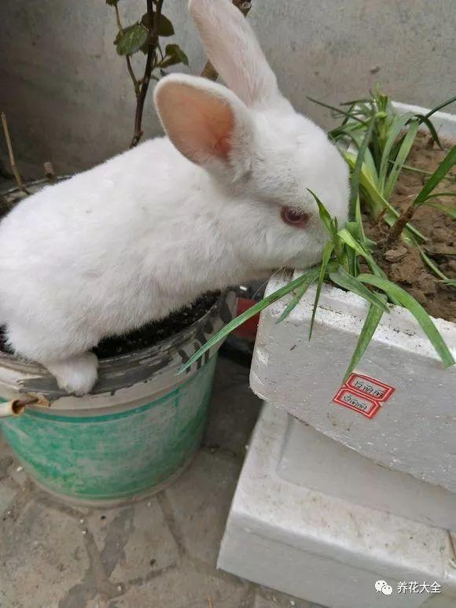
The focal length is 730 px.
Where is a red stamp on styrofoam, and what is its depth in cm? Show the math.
Location: (363, 395)
Endpoints: (335, 395), (391, 394)
Span in the image = sqrt((391 - 335)**2 + (395 - 394)**2) = 56 px
True span ~ 4.8 cm
Distance = focal length * true span / span in the image = 730 * 4.8 / 56 = 62.6 cm
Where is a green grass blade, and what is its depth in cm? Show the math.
Location: (244, 318)
Endpoints: (177, 370), (310, 268)
Span in the image = sqrt((310 - 177)**2 + (370 - 268)**2) = 168 px
True span ~ 14.0 cm
Distance = focal length * true span / span in the image = 730 * 14.0 / 168 = 60.8 cm
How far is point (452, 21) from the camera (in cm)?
89.6
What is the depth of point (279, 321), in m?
0.593
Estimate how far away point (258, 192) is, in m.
0.630
